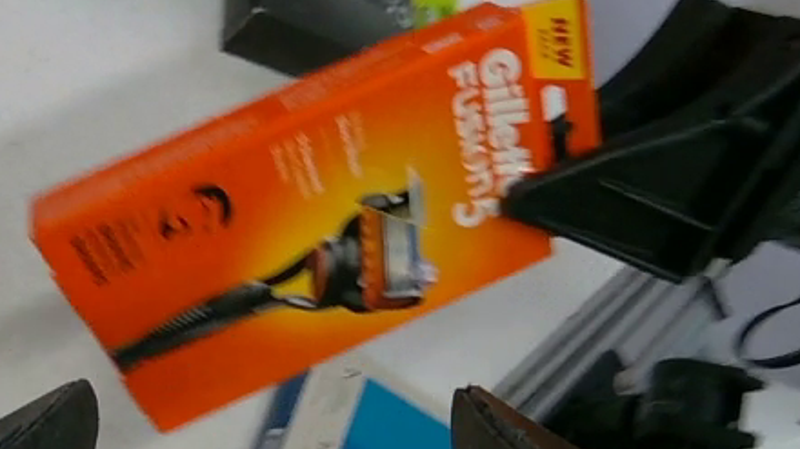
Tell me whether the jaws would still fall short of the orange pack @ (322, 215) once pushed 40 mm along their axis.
Yes

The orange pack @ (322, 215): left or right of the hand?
Hmm, right.

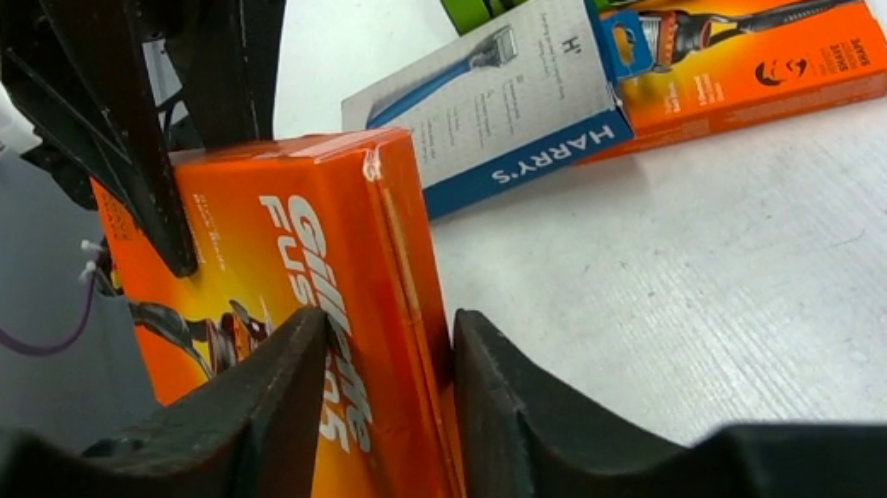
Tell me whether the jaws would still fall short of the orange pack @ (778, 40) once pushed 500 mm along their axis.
No

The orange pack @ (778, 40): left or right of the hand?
Hmm, right.

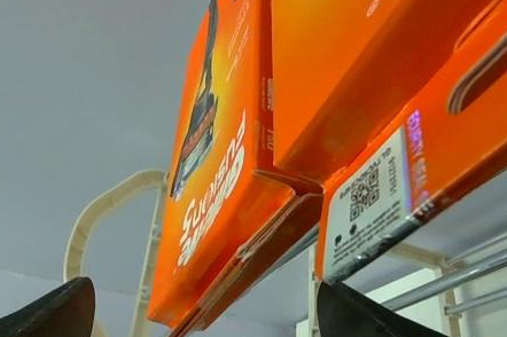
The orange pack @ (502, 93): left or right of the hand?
Hmm, right.

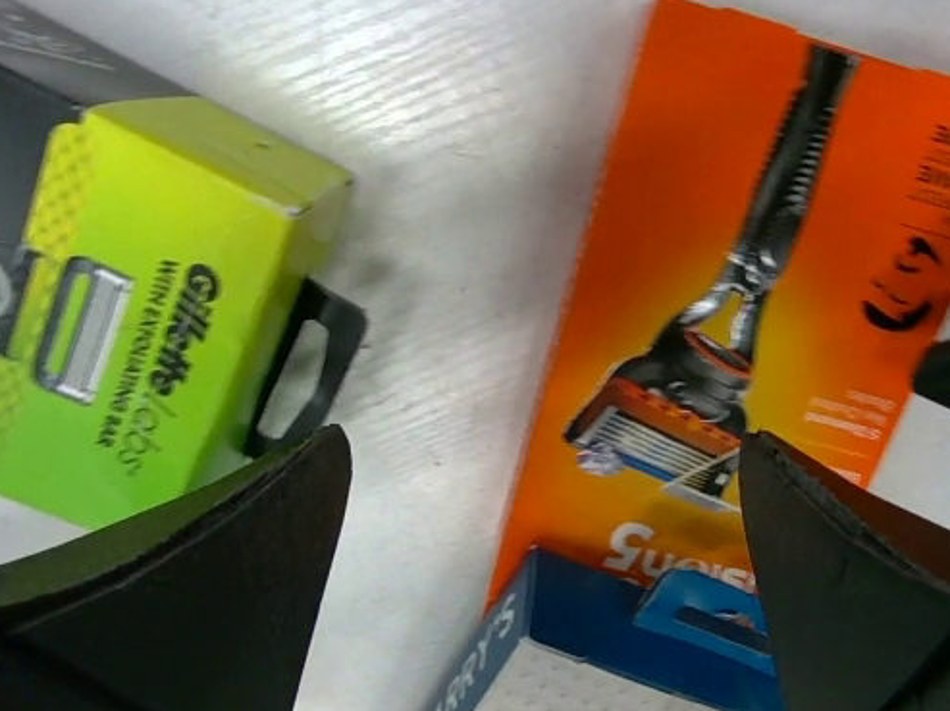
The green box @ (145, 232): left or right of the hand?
Hmm, left.

